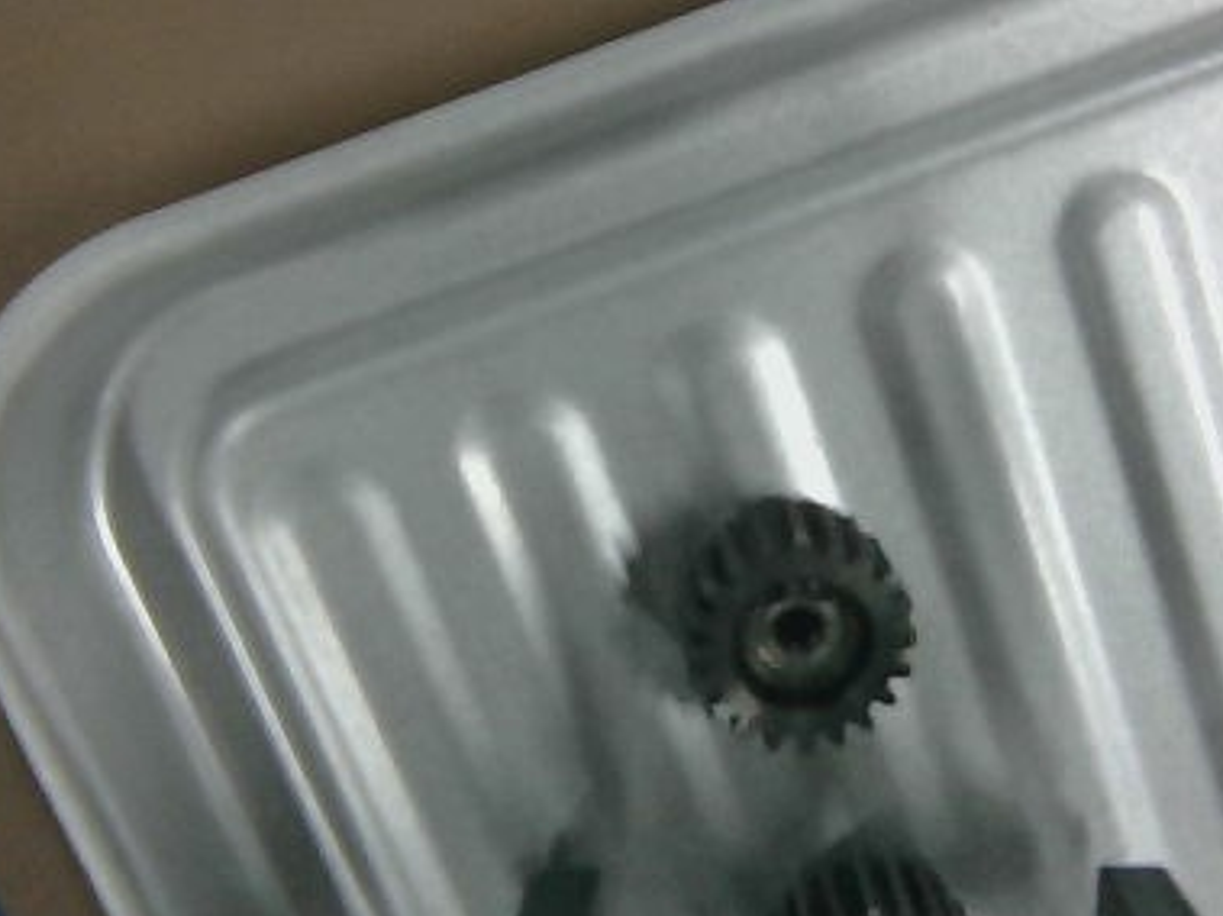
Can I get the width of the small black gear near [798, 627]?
Something like 2.1 centimetres.
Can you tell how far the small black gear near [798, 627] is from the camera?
Roughly 14.0 centimetres from the viewpoint.
